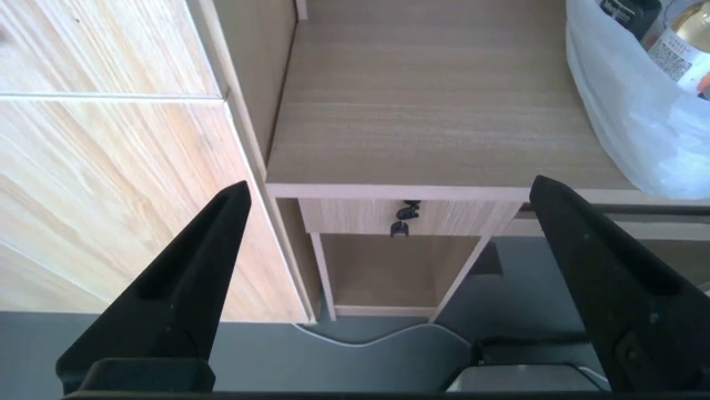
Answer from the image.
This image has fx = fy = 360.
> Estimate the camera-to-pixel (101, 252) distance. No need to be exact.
62 centimetres
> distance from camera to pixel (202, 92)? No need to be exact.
32 centimetres
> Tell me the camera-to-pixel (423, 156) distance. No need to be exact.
44 centimetres
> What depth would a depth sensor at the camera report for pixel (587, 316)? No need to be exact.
10 centimetres
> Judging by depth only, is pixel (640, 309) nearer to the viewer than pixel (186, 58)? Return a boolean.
True
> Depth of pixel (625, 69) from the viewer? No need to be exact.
39 centimetres
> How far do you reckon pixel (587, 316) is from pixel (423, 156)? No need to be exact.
35 centimetres
